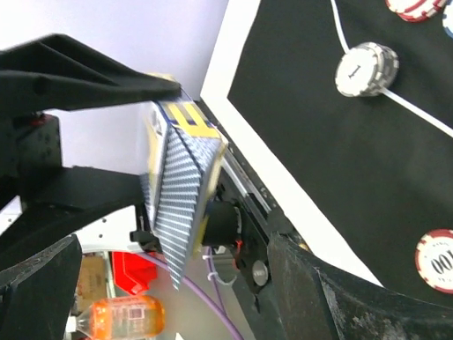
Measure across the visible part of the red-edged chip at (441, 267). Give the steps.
Physical size ≈ 4.2 cm
Opposite edges: (441, 229), (441, 291)
Size in pixels = 291 - 229 = 62 px
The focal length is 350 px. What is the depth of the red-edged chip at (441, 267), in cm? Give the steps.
Depth = focal length · physical size / size in pixels = 350 · 4.2 / 62 = 23.7 cm
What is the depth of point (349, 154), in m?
0.31
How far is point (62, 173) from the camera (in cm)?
24.2
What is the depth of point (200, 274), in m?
0.59
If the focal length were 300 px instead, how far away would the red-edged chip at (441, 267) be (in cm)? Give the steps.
Depth = focal length · physical size / size in pixels = 300 · 4.2 / 62 = 20.3 cm
